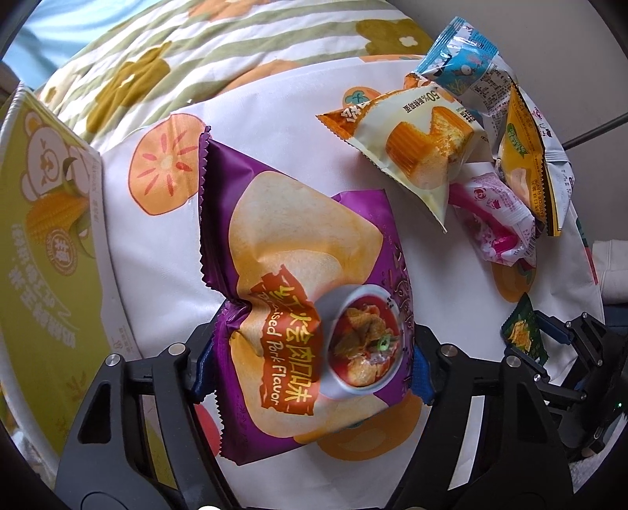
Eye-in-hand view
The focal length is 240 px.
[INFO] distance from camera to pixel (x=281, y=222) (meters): 0.07
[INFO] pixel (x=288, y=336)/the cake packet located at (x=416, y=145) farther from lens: cake packet located at (x=416, y=145)
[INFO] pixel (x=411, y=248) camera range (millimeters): 159
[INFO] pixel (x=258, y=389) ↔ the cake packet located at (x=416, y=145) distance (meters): 0.14
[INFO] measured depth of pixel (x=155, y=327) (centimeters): 13
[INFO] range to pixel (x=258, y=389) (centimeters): 7
